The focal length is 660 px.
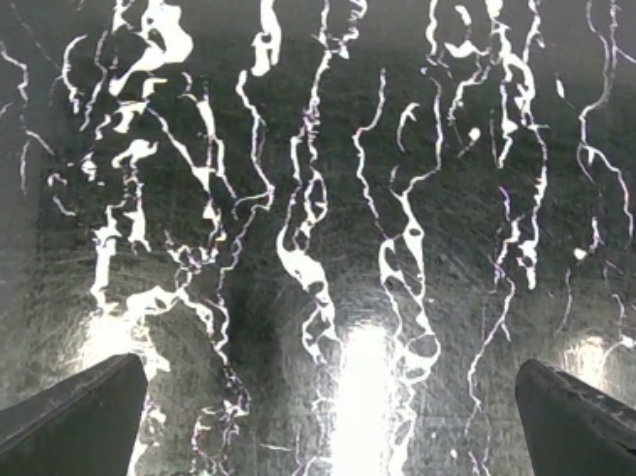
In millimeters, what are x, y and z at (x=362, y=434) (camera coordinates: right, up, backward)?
(23, -104, -338)

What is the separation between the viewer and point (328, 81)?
35.9cm

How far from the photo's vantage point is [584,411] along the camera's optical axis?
11.0cm

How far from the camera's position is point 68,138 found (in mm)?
337

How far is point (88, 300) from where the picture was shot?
0.328 metres

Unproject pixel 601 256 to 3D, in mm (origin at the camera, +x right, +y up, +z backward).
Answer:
(161, -11, -367)

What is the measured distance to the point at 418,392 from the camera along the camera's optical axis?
344 mm

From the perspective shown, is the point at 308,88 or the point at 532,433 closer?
the point at 532,433

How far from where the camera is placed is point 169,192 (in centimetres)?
34.1

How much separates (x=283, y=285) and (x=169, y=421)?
0.295ft

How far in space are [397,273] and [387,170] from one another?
56 millimetres

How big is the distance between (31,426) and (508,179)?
313 millimetres

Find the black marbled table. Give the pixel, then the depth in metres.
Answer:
(354, 137), 0.357 metres

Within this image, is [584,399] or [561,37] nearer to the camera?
[584,399]

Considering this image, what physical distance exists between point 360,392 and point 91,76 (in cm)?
21.3

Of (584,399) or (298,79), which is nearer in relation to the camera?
(584,399)

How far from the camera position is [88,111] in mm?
340

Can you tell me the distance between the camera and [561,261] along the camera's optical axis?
36.4 centimetres
